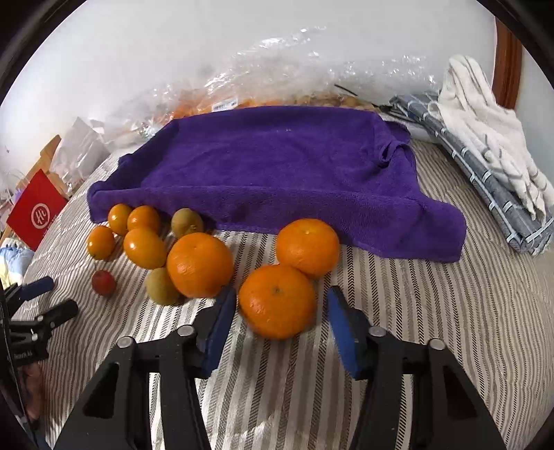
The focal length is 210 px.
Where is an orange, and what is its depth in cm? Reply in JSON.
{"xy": [276, 296], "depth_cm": 10.2}
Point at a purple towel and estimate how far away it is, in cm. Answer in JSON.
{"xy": [252, 169], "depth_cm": 21.8}
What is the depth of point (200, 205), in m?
0.156
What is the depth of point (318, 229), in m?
0.126
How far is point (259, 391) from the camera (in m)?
0.093
